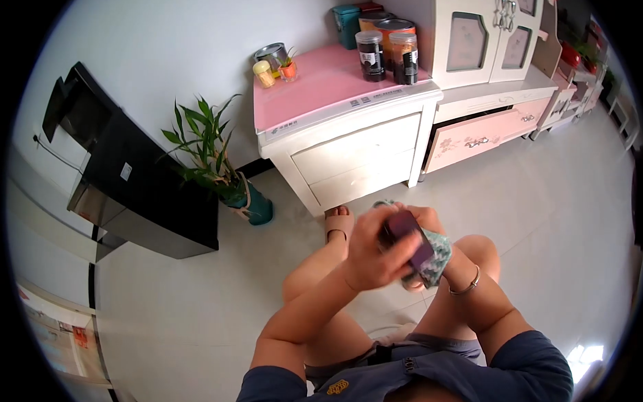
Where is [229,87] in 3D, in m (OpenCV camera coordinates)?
(-0.335, -0.409, 0.632)

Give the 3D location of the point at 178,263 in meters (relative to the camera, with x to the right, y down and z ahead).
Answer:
(-0.700, 0.304, 0.822)

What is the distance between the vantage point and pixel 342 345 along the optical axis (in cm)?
35.6

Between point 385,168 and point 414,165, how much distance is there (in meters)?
0.118

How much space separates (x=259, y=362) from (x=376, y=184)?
647 millimetres

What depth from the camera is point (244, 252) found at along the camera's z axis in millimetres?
927

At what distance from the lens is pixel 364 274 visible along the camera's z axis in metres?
0.229

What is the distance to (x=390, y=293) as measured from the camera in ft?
2.114

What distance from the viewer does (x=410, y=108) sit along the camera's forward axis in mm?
434

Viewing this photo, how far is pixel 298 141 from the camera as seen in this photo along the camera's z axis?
1.461ft

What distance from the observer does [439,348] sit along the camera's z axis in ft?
0.923

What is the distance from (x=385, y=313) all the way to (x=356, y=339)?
0.328m

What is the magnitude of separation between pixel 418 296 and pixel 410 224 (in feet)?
1.968

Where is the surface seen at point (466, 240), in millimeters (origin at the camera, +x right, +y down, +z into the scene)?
(263, 73, 314)

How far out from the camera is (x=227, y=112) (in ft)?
2.041

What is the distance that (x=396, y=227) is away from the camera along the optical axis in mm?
194
